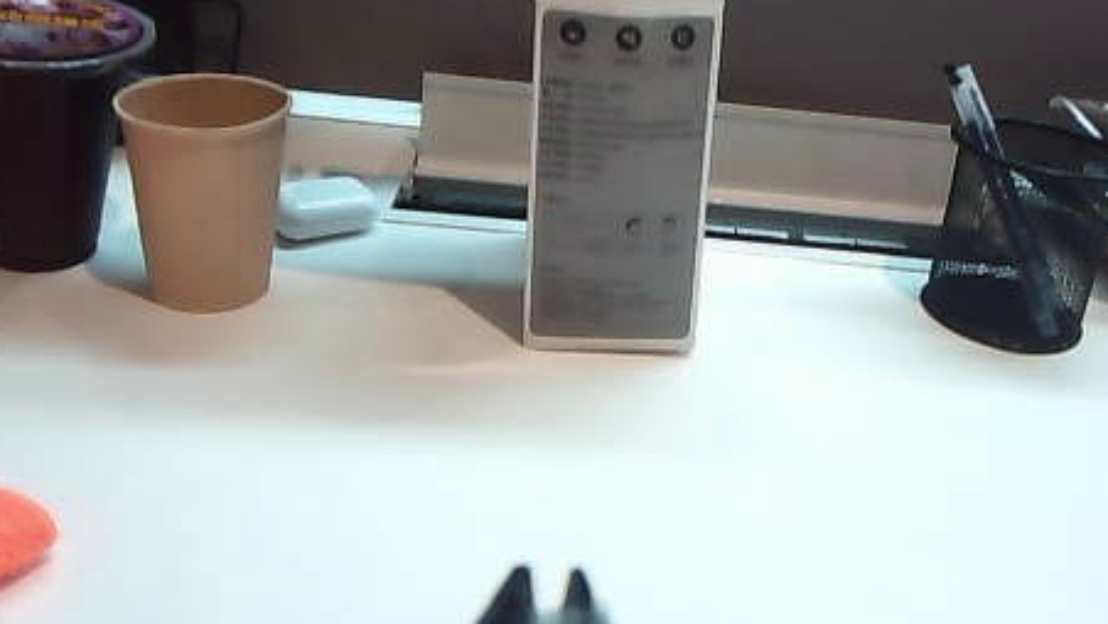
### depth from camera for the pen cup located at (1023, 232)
~0.553 meters

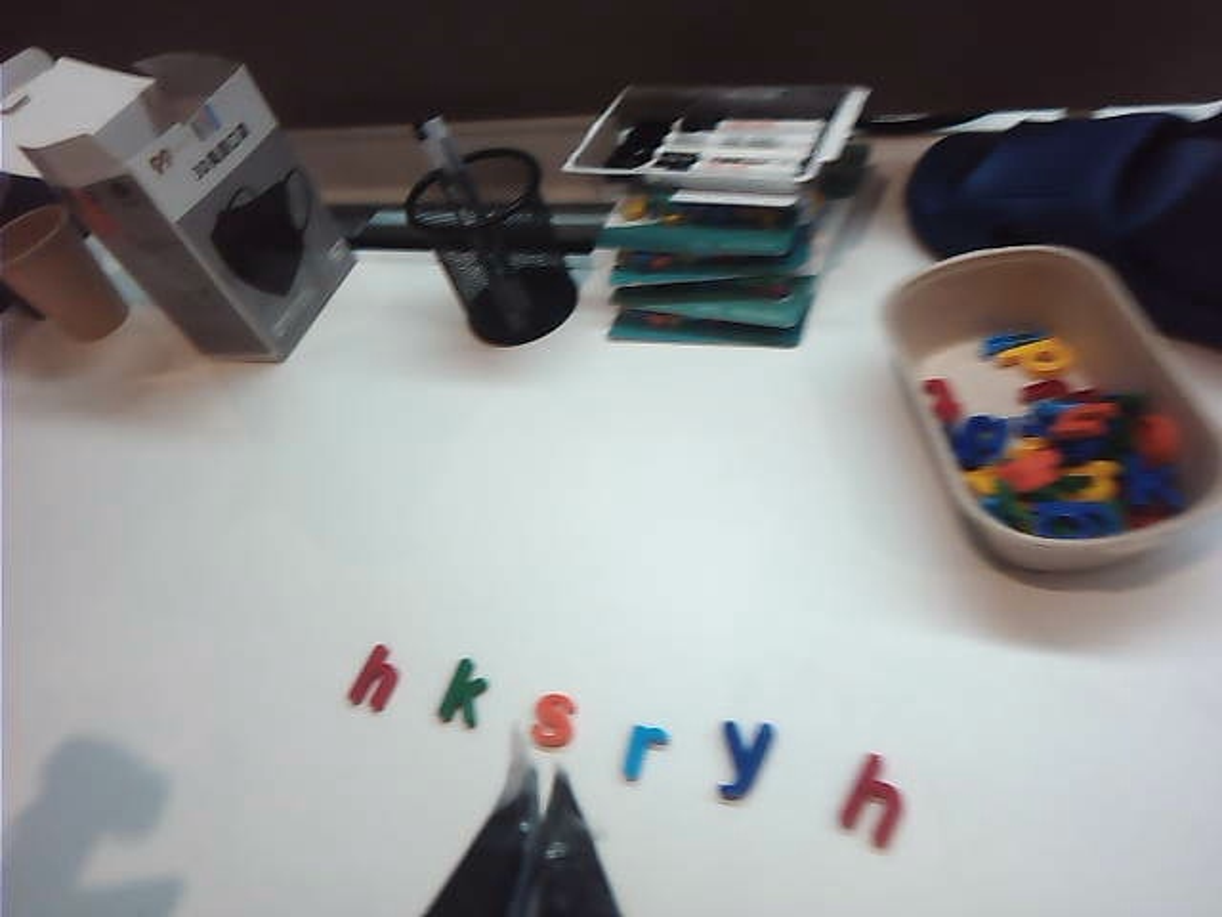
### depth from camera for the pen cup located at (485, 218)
~0.534 meters

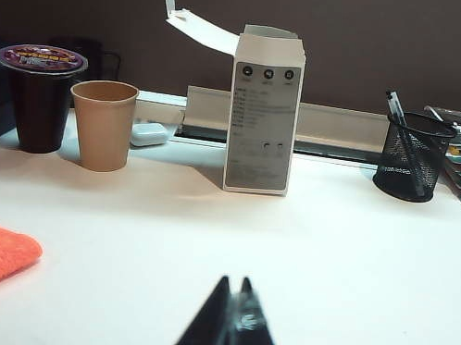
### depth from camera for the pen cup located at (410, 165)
~0.556 meters

